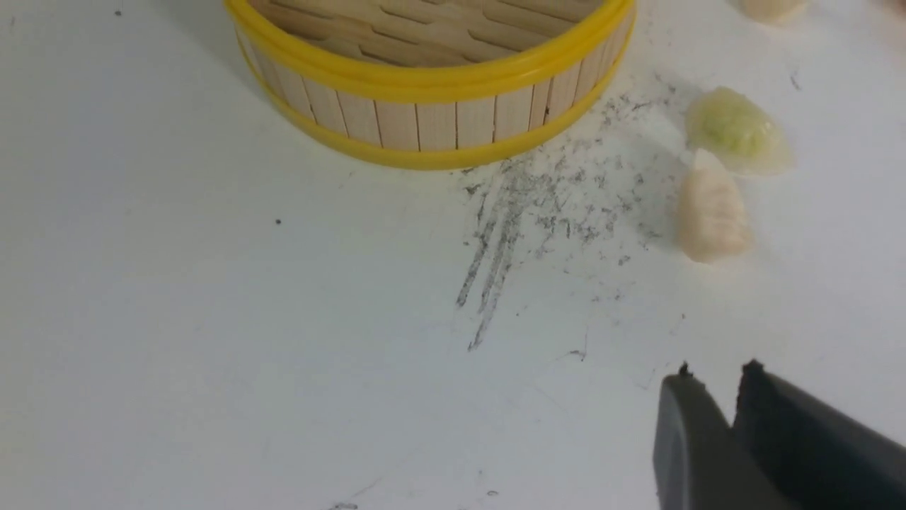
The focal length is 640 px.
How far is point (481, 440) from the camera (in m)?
0.283
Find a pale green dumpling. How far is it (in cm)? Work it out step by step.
Location: (731, 128)
Edges: (692, 104), (789, 167)
Apparent size = √((789 - 692)² + (167 - 104)²) = 116 px
Real size ≈ 6.0 cm
Distance = focal length × real size / apparent size = 640 × 6.0 / 116 = 33.1 cm
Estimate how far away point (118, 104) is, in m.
0.370
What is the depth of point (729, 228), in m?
0.300
